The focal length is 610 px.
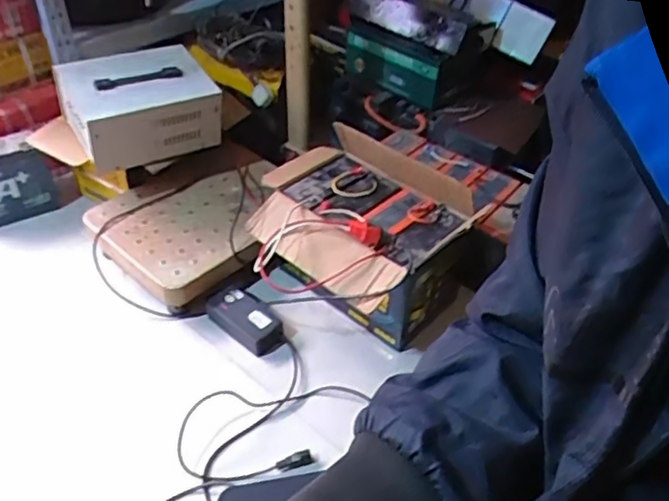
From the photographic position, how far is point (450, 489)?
34.9cm

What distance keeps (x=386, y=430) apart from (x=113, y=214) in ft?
3.17

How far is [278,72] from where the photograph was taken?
1.29 m

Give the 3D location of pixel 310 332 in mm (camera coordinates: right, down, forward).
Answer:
(-45, 150, 1106)

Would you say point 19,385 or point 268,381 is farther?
point 19,385

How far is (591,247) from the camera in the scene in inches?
11.26

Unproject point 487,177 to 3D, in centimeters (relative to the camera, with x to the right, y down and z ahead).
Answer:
(30.4, -14.5, 120.0)

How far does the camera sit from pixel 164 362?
3.841 feet

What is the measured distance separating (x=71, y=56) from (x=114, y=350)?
60.7 centimetres

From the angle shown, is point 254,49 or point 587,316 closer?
point 587,316

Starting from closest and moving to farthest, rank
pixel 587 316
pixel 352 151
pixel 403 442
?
pixel 587 316 → pixel 403 442 → pixel 352 151

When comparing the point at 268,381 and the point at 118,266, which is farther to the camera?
the point at 118,266

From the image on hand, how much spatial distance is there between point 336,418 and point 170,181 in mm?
593

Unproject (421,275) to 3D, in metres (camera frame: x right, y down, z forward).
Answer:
(0.143, 0.042, 1.001)

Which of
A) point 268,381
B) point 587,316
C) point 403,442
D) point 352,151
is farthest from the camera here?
point 352,151

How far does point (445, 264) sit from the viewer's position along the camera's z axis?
1044 mm

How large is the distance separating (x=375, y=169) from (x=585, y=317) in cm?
89.3

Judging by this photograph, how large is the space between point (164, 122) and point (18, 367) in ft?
1.92

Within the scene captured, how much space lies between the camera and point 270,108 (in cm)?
135.1

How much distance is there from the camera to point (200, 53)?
4.155 feet

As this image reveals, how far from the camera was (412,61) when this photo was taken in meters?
1.27

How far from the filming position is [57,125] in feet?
3.85

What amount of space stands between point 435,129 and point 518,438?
1014 mm
